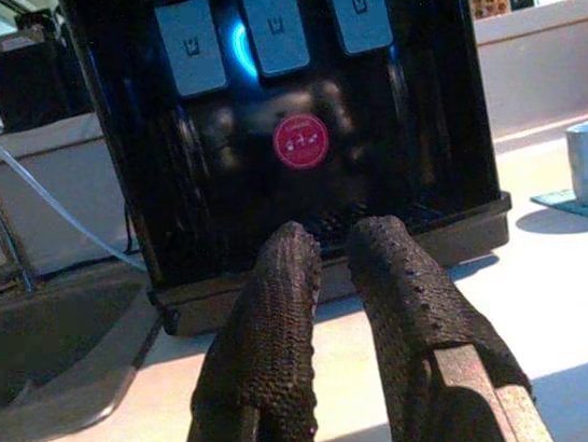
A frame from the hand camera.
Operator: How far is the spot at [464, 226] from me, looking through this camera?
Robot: 12.0 inches.
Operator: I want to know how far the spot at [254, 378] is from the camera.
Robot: 2.4 inches.
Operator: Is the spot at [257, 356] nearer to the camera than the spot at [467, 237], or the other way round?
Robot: The spot at [257, 356].
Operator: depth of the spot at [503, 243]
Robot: 12.0 inches.
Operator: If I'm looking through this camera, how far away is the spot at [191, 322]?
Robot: 11.9 inches.
